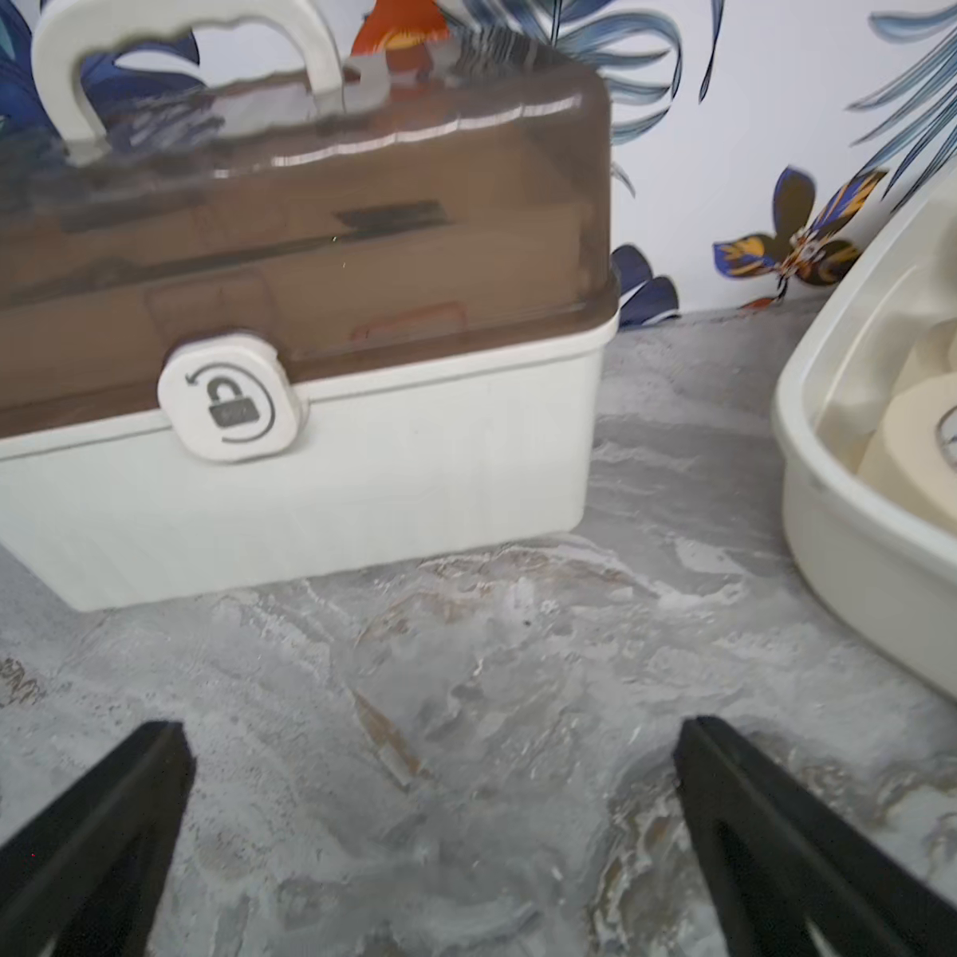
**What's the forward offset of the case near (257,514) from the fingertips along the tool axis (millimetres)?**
About 163mm along the axis.

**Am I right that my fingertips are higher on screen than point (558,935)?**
Yes.

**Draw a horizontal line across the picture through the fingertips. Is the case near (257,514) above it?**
Yes.

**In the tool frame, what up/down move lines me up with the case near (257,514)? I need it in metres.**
It's 0.061m down in the gripper's frame.

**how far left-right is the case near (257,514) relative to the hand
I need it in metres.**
Estimate: 0.087m left.

